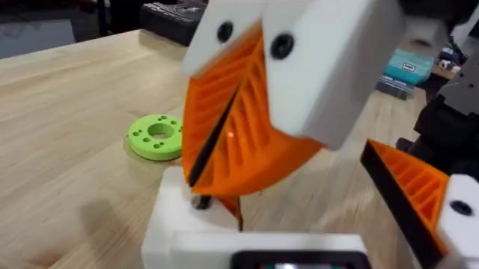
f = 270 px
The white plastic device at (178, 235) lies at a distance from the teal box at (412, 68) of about 0.823 meters.
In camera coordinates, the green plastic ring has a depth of 0.374 meters.
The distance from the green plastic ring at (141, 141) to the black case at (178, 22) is 0.437 meters.
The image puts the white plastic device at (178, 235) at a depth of 0.098 meters.
